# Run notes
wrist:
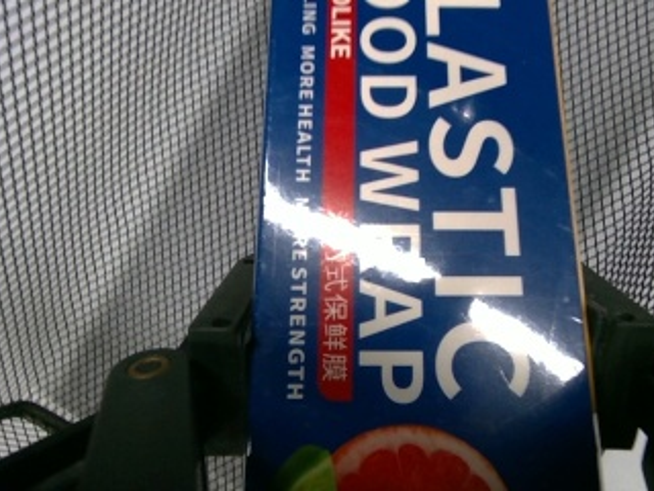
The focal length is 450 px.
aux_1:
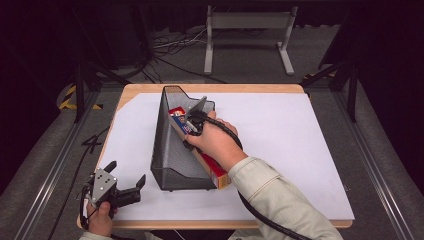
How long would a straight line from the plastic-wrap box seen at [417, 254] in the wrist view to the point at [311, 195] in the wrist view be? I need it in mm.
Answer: 18 millimeters
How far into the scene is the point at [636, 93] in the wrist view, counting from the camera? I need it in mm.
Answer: 157 millimeters
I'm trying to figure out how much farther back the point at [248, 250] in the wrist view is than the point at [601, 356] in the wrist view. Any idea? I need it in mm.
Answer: 122 millimeters
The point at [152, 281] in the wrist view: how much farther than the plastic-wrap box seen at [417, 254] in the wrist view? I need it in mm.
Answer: 131 millimeters
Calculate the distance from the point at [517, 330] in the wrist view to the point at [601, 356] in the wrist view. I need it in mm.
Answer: 17 millimeters
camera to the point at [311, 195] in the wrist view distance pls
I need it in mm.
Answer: 66 millimeters
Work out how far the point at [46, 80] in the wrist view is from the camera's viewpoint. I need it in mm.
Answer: 205 millimeters
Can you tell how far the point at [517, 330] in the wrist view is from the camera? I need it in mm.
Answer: 59 millimeters
